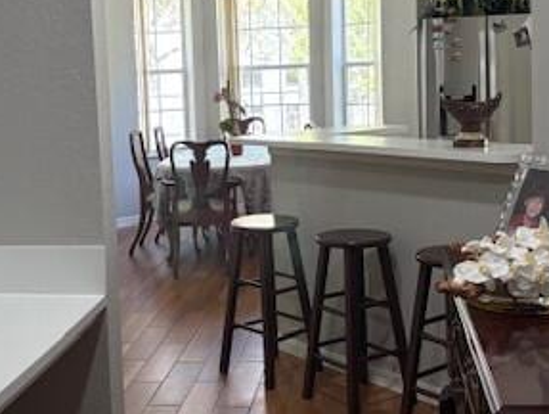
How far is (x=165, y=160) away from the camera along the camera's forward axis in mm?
7780

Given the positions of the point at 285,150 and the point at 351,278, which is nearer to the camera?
the point at 351,278

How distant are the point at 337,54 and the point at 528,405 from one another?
7.21 metres

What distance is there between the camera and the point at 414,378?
355 cm

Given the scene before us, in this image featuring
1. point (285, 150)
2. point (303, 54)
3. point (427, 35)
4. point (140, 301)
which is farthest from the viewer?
point (303, 54)

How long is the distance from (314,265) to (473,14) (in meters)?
3.10

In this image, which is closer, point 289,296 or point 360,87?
point 289,296

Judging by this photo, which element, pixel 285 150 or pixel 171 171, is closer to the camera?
pixel 285 150

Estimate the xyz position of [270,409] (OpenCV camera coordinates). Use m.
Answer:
(-0.02, 0.82, 3.90)

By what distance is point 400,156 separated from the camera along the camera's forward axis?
3.77m

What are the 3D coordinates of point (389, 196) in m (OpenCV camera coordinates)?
(0.48, -0.05, 3.97)

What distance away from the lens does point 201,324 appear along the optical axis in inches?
204

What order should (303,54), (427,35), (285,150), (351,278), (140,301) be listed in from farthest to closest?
(303,54) > (427,35) > (140,301) > (285,150) > (351,278)

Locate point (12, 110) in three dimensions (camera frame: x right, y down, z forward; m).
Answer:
(-0.79, -0.29, 2.79)

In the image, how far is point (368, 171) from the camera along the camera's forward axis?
13.3 ft

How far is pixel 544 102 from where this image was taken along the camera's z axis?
3.40 meters

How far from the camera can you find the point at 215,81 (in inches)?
345

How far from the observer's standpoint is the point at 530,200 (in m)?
2.67

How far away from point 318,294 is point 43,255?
1.38 meters

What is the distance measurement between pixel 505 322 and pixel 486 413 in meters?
0.41

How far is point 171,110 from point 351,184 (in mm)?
4734

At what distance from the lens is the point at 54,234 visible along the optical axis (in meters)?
2.84

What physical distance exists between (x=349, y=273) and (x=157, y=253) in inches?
141
